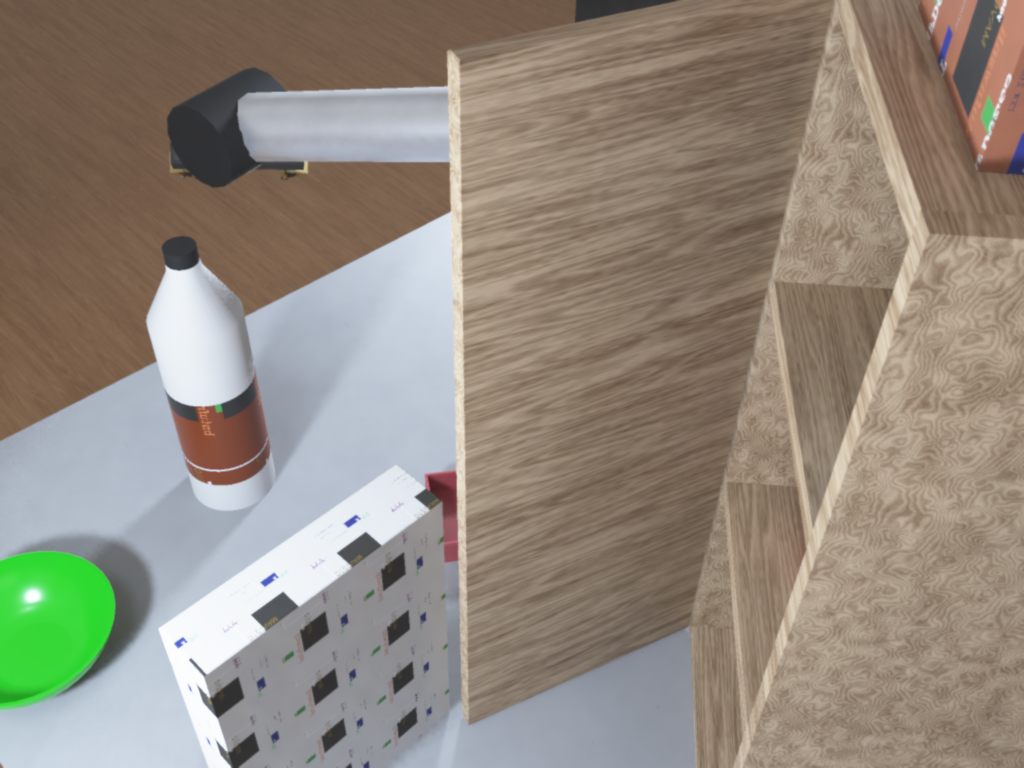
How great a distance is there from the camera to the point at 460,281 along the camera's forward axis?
62.1 cm

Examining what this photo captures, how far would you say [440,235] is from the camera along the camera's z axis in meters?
1.50

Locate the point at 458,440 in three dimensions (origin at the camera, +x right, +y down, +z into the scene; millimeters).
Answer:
(-36, 38, 723)

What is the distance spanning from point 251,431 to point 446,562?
0.776 ft

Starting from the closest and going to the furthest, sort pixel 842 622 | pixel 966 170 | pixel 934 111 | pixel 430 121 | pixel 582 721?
pixel 966 170
pixel 934 111
pixel 842 622
pixel 582 721
pixel 430 121

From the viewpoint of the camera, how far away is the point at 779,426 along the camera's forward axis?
0.84 metres

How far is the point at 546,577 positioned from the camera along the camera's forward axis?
86.6cm

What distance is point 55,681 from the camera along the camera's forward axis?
3.231 ft

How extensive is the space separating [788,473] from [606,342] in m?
0.25

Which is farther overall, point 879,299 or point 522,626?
point 522,626

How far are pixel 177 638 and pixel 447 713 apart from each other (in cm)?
35.3

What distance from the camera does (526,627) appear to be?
0.90 meters

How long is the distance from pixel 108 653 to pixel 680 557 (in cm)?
53.9

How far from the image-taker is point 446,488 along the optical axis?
1.16 m

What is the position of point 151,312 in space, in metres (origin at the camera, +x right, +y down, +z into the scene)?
(-0.331, -0.066, 0.993)

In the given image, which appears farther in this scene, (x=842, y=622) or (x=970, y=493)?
(x=842, y=622)

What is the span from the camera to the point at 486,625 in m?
0.87

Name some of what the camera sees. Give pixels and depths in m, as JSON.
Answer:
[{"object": "box", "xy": [324, 640], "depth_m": 0.754}]
